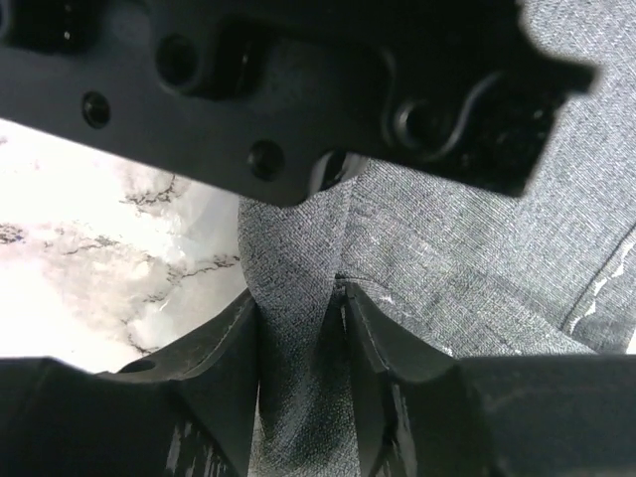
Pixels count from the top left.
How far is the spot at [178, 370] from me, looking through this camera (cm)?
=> 7.1 centimetres or so.
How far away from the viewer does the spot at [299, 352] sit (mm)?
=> I'd estimate 135 millimetres.
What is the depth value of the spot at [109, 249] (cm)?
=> 13.8 centimetres, roughly.
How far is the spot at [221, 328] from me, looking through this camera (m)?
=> Estimated at 0.099 metres.
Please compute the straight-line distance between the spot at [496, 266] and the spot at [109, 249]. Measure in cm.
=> Straight line: 15.7 centimetres.
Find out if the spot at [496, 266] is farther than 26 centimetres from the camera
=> no
